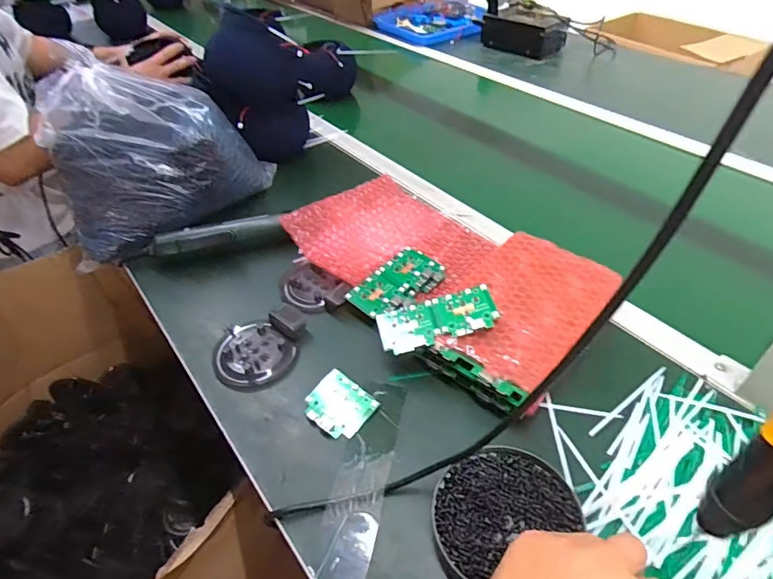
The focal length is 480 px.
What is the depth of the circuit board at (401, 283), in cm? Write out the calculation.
Endpoints: (361, 312), (432, 258)
Real size ≈ 10.4 cm
Size in pixels = √((432 − 361)² + (312 − 258)²) = 89 px
Depth = focal length × real size / size in pixels = 480 × 10.4 / 89 = 56.1 cm
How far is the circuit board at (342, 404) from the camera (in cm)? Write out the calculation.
Endpoints: (315, 387), (361, 427)
Real size ≈ 5.9 cm
Size in pixels = √((361 − 315)² + (427 − 387)²) = 61 px
Depth = focal length × real size / size in pixels = 480 × 5.9 / 61 = 46.4 cm
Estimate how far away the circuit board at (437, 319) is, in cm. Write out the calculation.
Endpoints: (380, 337), (495, 303)
Real size ≈ 12.0 cm
Size in pixels = √((495 − 380)² + (337 − 303)²) = 120 px
Depth = focal length × real size / size in pixels = 480 × 12.0 / 120 = 48.0 cm
